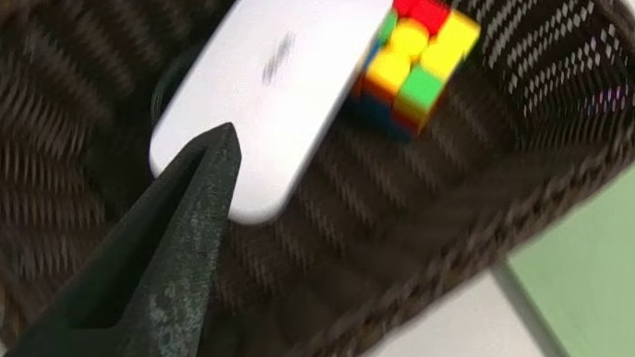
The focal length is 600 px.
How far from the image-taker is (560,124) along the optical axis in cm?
31.3

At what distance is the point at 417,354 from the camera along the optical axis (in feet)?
1.079

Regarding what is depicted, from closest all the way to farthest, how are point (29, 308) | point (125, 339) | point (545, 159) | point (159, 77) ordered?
point (125, 339), point (29, 308), point (545, 159), point (159, 77)

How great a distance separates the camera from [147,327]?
0.080 meters

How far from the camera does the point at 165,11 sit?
11.86 inches

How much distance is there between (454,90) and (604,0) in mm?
109

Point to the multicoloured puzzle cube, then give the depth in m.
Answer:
(417, 57), 0.296 m

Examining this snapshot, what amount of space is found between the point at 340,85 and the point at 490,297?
0.521 feet

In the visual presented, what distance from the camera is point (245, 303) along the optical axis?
1.057 ft

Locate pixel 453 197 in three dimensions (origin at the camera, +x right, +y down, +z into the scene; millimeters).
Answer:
(76, 11, 323)

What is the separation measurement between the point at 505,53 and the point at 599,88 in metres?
0.069

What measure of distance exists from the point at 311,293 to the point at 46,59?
0.161 metres

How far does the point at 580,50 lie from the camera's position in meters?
0.291

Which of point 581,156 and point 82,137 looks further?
point 82,137

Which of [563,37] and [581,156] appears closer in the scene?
[581,156]

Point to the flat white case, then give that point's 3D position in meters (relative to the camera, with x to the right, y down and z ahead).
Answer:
(275, 70), at (-0.018, -0.048, 0.271)

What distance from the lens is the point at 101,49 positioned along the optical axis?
30.0cm

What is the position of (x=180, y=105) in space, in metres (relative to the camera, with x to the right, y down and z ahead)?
(-0.059, -0.032, 0.272)

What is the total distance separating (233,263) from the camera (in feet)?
1.075
